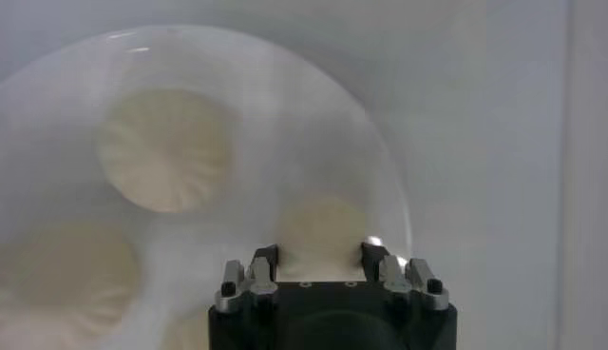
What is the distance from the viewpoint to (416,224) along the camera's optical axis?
27.8 centimetres

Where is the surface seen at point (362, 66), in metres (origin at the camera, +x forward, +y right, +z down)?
(0.263, 0.047, -0.096)

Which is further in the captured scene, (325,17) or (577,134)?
(577,134)

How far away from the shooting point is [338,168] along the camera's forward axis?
246mm

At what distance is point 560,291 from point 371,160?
0.882ft

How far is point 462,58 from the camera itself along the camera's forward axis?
0.960 ft

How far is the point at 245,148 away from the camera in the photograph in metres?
0.23

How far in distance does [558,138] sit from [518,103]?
0.211ft

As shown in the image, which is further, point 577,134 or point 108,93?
point 577,134

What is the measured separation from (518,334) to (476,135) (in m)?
0.20

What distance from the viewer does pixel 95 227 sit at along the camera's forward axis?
0.20 metres

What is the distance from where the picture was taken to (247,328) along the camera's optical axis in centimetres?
13.7

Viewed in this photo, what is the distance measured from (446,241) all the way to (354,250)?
0.357ft

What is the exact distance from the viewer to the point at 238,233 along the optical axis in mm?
231

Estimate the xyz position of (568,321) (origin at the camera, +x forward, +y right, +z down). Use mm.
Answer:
(332, 280, 151)

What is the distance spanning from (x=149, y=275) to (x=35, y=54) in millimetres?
159

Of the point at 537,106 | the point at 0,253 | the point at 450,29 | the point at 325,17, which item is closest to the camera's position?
the point at 0,253

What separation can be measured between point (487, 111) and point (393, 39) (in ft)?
0.39

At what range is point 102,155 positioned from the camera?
201 mm

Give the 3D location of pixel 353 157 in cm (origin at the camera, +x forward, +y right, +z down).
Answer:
(24.6, 3.7, -1.8)

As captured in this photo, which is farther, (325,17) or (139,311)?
(325,17)

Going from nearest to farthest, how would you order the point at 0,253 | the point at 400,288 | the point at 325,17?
the point at 400,288, the point at 0,253, the point at 325,17

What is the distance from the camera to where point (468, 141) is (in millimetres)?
295
